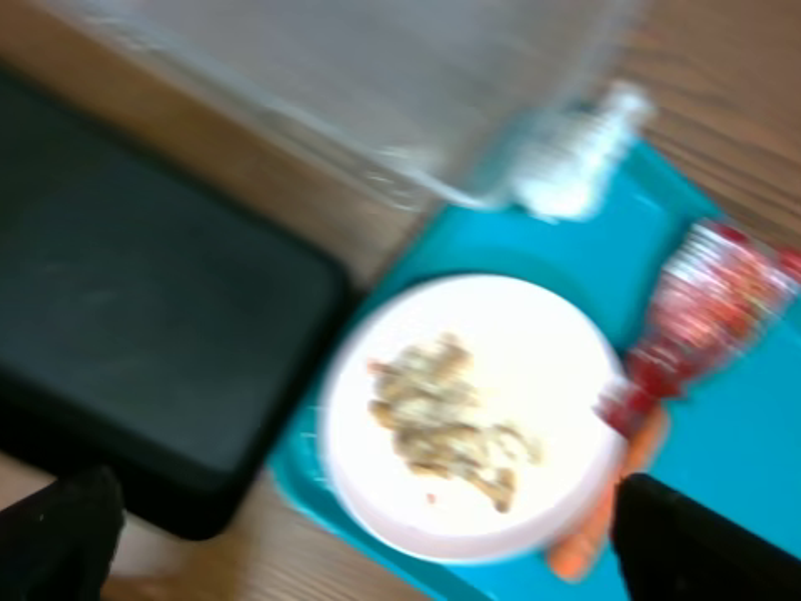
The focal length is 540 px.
Would shoving the red wrapper rightward bring it closer to the middle of the picture? No
Splitting the image down the middle, would the right piece hold more or less of the red wrapper than the left piece? More
Cropping away the half of the image without the part of the teal tray @ 780,453, which half would be kept, left or right? Right
